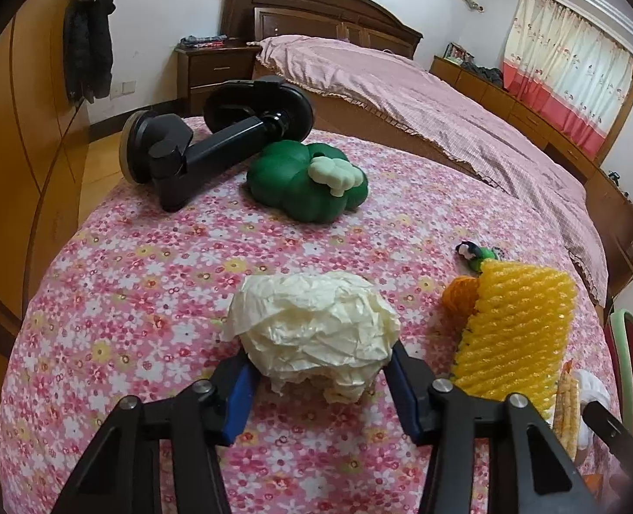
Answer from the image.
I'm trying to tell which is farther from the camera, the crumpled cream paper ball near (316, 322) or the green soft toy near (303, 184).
Looks like the green soft toy.
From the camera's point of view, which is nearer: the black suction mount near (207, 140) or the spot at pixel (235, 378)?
The closer one is the spot at pixel (235, 378).
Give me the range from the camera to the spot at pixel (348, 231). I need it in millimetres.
Approximately 189 millimetres.
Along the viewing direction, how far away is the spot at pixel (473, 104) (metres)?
It's roughly 1.555 metres from the lens.
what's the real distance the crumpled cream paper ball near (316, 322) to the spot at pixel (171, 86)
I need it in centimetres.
Roughly 191.3 centimetres.
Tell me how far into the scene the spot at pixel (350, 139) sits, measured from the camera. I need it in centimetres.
Looks like 29.8 centimetres.
